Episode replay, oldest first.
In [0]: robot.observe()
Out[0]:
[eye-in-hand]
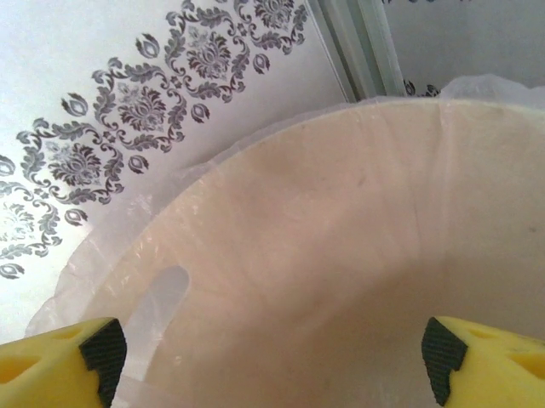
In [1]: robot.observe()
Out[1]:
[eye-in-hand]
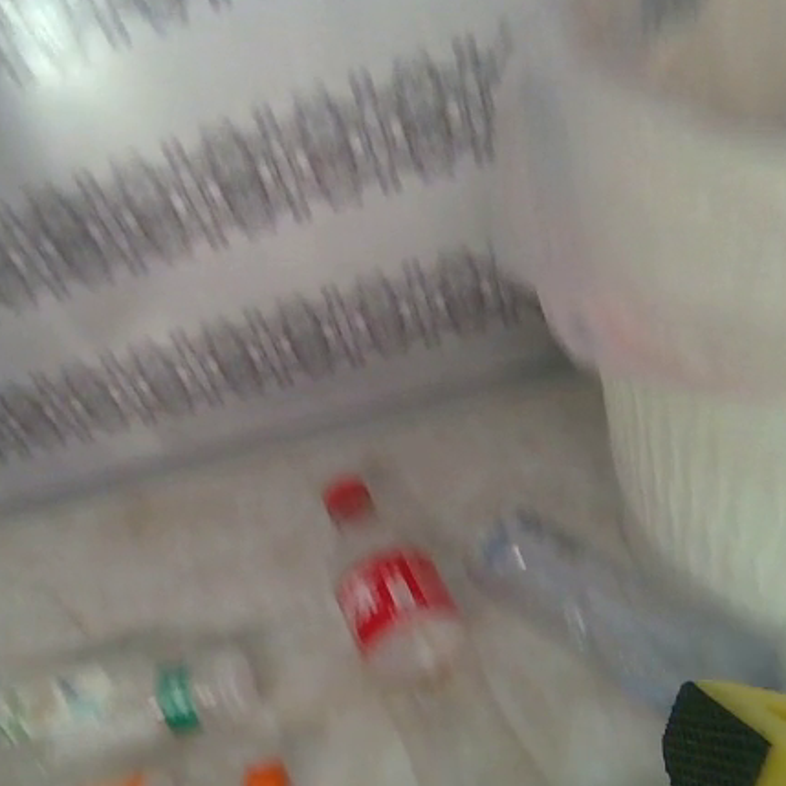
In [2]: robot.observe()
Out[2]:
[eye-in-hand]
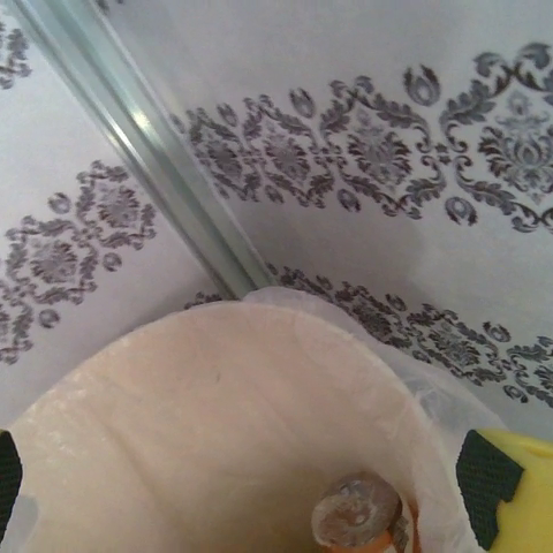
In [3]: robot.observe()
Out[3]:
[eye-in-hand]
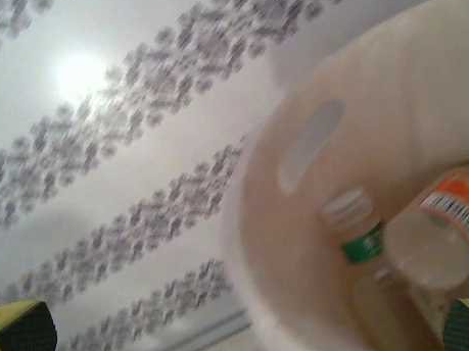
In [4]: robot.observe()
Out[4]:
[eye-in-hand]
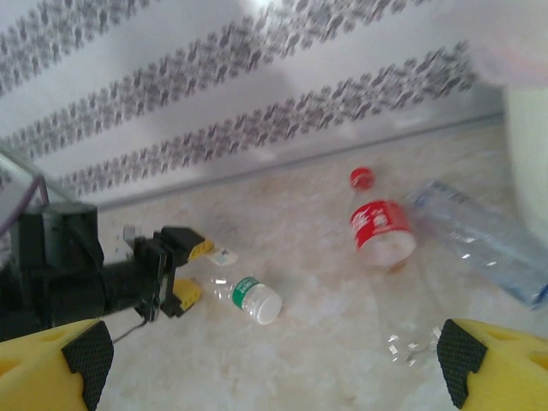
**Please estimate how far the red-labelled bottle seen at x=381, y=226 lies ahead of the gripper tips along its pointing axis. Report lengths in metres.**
0.238 m.

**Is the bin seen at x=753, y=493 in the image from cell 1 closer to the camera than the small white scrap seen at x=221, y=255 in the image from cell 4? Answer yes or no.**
Yes.

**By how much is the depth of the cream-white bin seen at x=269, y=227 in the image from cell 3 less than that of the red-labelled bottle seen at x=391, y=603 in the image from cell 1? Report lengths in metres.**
0.133 m.

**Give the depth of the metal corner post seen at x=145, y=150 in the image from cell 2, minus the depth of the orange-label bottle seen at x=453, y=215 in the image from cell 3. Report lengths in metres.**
0.045 m.

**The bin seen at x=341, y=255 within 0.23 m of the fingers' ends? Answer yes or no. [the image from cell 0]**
Yes.

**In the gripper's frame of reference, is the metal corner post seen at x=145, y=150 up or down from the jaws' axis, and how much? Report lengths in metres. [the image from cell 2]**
Up 0.019 m.

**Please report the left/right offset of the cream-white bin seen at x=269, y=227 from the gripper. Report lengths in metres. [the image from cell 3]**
Right 0.013 m.

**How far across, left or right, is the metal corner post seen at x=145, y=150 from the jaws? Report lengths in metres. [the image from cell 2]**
Left 0.061 m.

